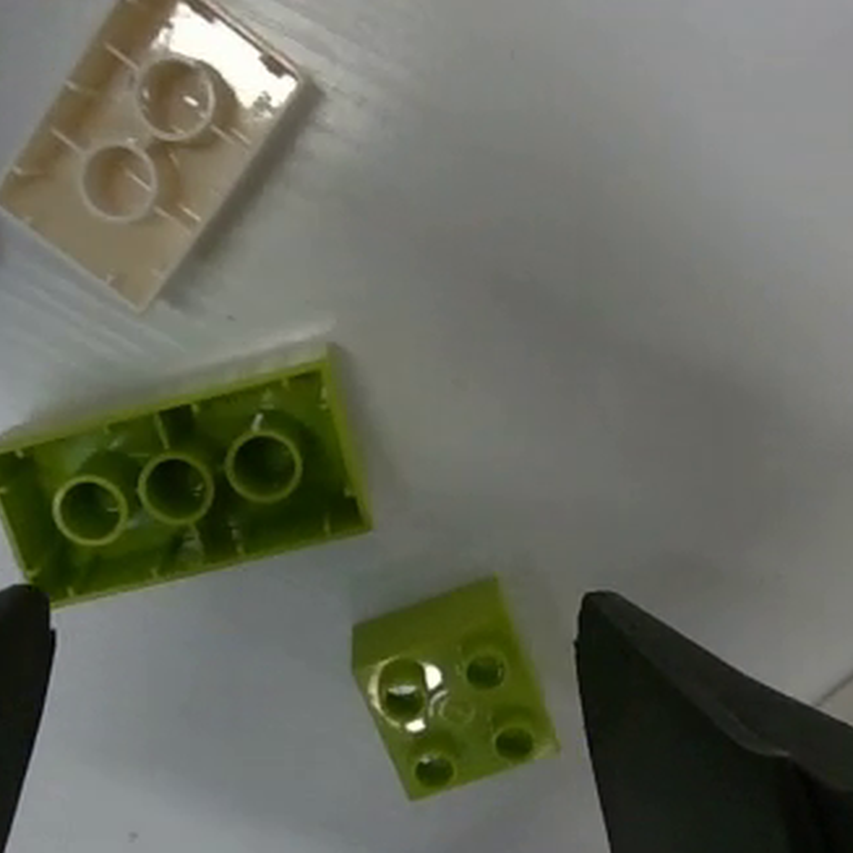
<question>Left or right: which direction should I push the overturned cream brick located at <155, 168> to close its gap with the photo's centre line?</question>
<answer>Right</answer>
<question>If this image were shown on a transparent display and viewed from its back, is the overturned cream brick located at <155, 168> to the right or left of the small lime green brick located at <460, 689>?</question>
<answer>Right</answer>
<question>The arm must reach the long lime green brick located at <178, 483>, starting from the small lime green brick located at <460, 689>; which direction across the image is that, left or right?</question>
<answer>Left</answer>
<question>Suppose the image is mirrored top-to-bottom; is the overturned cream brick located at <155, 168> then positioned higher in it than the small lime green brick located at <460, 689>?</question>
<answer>No</answer>
